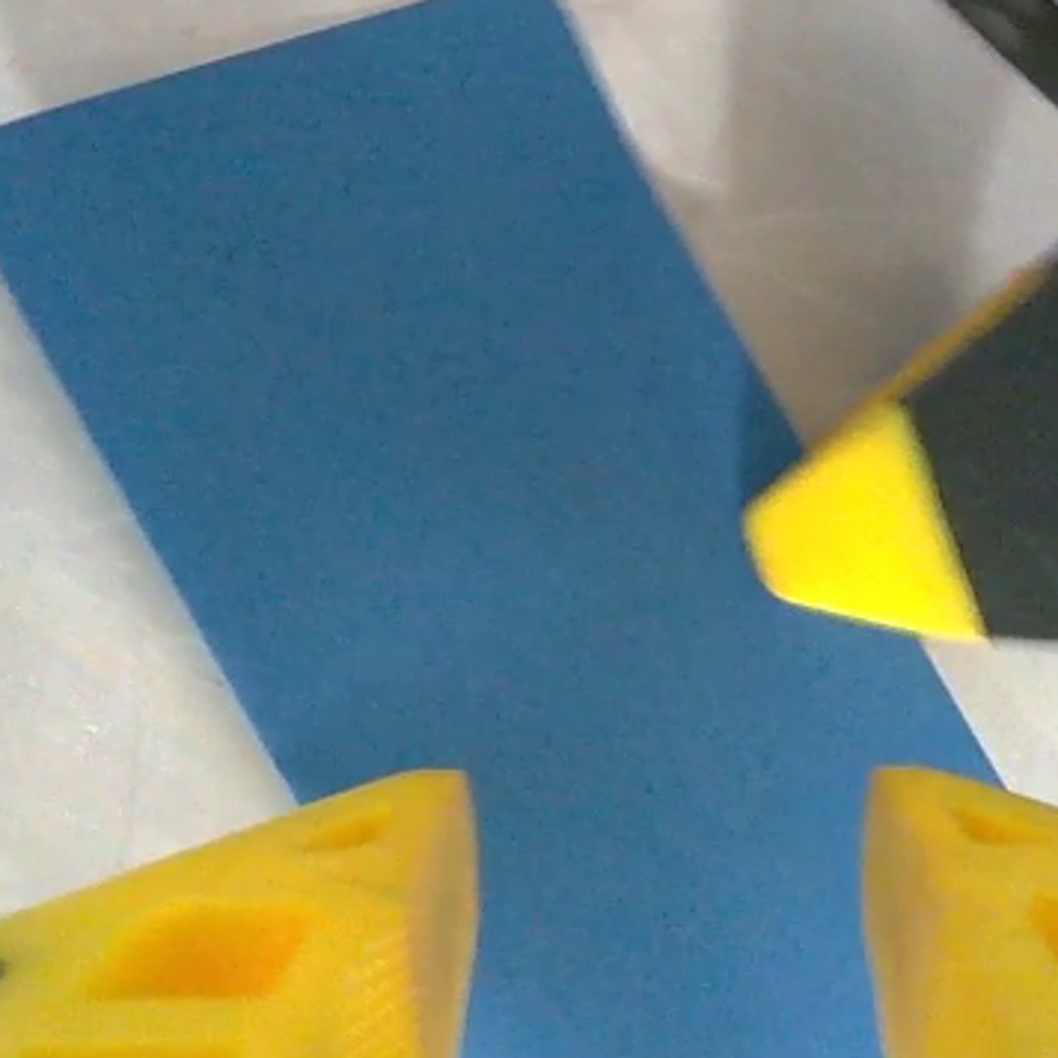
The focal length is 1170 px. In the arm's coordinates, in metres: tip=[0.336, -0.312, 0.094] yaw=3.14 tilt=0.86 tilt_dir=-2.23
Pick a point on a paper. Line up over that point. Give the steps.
Paper: pixel (438, 450)
Where the gripper would land: (339, 754)
Error right in the image ≈ 0.012 m
Error up in the image ≈ 0.041 m
Image right, in the arm's axes = (cos(yaw), sin(yaw)) = (cos(3.14), sin(3.14)) = (-1.000, 0.002)
Image up, in the arm's axes = (-sin(yaw), cos(yaw)) = (-0.002, -1.000)
Move = error right × image right + error up × image up = 0.012 × (-1.000, 0.002) + 0.041 × (-0.002, -1.000) = (-0.012, -0.041) m
Goal = tip + move = (0.336, -0.312) + (-0.012, -0.041) = (0.324, -0.353) m
Distance to move = √((-0.012)² + (-0.041)²) = 0.043 m
Lined up already (within 0.02 m)? 0.043 ≥ 0.02, so no
